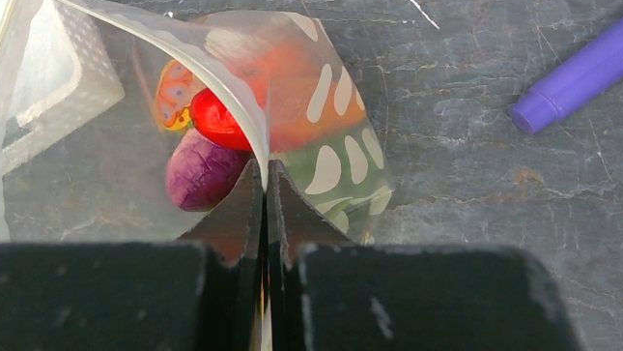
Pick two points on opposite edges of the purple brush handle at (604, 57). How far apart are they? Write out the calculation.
Actual size: about 3.1 cm
Edge pixels: (592, 41), (620, 78)
Size in pixels = sqrt((620 - 592)^2 + (78 - 41)^2) = 46 px
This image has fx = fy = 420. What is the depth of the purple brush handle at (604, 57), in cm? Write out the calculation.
Distance = focal length * actual size / size in pixels = 420 * 3.1 / 46 = 28.3 cm
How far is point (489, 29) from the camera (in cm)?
33.6
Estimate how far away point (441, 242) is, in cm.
31.5
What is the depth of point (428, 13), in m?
0.348
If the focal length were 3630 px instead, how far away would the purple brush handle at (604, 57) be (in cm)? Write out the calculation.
Distance = focal length * actual size / size in pixels = 3630 * 3.1 / 46 = 244.6 cm
